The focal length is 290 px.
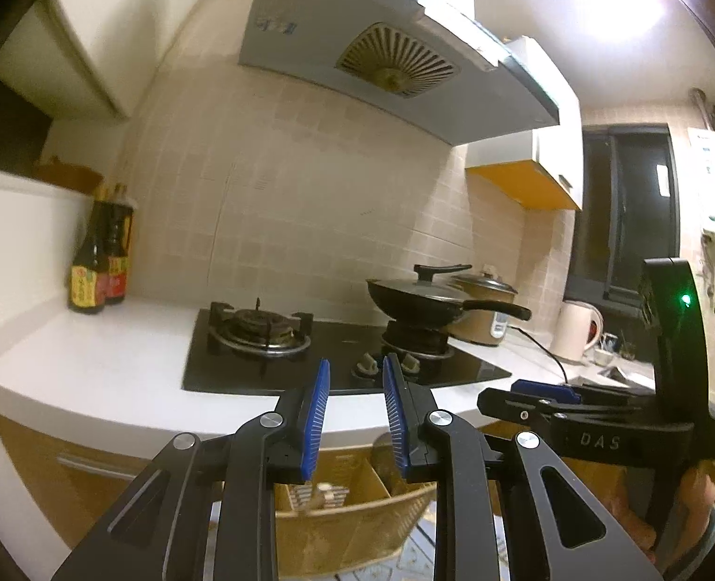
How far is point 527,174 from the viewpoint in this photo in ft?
3.065

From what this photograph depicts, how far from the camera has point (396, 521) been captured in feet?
0.648

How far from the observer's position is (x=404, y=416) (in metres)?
0.080

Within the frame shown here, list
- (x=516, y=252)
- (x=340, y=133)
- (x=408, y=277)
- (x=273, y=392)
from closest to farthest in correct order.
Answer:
(x=273, y=392) < (x=340, y=133) < (x=408, y=277) < (x=516, y=252)

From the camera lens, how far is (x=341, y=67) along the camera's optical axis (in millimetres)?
694

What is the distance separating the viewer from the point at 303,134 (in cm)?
79.5

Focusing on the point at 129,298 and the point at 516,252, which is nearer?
the point at 129,298

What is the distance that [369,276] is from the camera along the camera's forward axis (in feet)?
3.242

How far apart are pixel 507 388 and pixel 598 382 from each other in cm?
50.1

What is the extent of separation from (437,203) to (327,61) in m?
0.666

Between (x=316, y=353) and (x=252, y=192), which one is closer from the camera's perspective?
(x=316, y=353)

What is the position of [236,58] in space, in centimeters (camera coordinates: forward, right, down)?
(63.3, -38.3, -73.5)

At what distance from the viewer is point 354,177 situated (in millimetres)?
899

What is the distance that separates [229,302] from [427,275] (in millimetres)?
574

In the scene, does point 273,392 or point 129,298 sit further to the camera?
point 129,298

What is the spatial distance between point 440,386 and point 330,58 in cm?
91.4

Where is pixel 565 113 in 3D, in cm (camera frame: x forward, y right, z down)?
(89.3, 97.0, -83.2)

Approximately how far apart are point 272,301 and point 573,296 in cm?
159.1

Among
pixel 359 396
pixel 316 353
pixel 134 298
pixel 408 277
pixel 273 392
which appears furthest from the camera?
pixel 408 277

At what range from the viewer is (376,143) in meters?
0.906

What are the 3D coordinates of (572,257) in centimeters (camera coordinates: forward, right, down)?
(137.9, 129.6, -20.5)

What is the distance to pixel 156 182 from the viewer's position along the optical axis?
0.629 m

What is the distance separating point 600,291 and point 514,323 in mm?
591
